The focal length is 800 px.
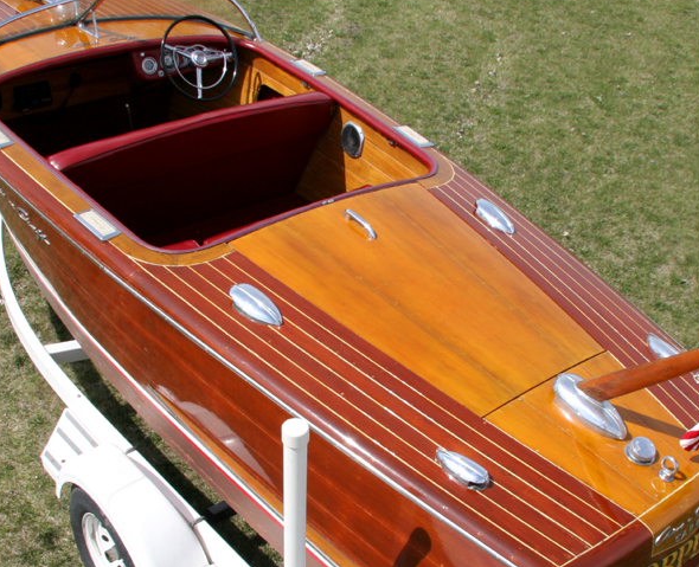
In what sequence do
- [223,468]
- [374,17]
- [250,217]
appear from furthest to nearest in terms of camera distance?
[374,17] → [250,217] → [223,468]

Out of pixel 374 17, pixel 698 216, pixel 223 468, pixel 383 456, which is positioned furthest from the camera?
pixel 374 17

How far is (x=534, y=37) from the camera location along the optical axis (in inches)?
287

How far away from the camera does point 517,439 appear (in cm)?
246

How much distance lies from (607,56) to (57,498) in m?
5.91

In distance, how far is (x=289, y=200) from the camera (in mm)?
4306

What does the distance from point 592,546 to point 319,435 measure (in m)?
0.86

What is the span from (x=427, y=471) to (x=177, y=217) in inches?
86.5

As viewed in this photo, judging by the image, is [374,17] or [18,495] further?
[374,17]

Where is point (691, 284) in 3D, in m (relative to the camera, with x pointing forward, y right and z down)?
(4.95, 2.11, 0.01)

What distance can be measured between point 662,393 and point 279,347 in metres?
1.33

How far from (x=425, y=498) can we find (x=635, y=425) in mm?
780

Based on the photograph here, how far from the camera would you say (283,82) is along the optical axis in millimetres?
4283

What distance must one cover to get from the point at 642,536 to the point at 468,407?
2.10 feet

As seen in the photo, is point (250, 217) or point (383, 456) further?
point (250, 217)

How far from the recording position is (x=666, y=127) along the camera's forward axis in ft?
20.9

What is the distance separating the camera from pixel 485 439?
2451 mm

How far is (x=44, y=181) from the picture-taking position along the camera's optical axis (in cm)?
328

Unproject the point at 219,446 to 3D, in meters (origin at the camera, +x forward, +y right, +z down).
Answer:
(2.98, -0.49, 0.62)

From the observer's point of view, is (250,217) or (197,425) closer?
(197,425)

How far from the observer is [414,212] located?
10.8 ft

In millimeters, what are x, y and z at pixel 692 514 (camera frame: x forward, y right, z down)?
(2362, 1034, 696)

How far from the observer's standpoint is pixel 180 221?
13.4ft
